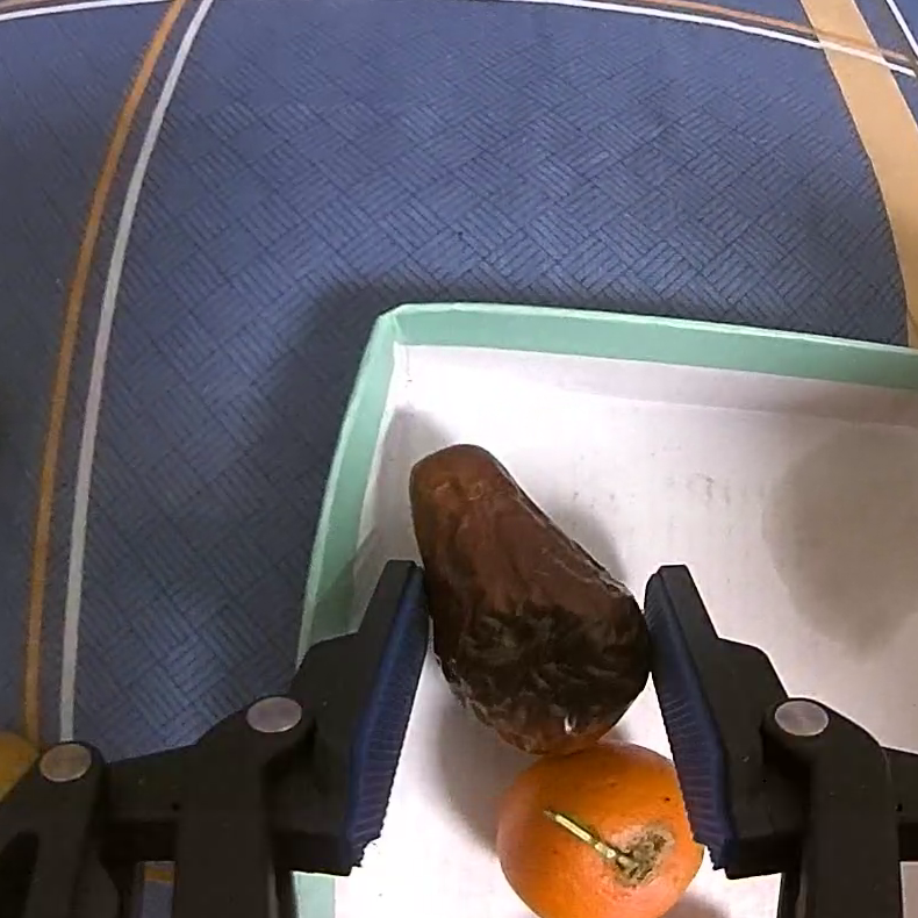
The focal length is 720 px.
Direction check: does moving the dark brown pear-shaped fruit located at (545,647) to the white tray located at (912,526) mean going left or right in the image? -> Right.
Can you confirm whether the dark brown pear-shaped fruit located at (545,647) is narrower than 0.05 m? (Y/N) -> Y.
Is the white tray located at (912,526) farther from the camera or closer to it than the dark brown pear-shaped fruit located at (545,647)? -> Farther.
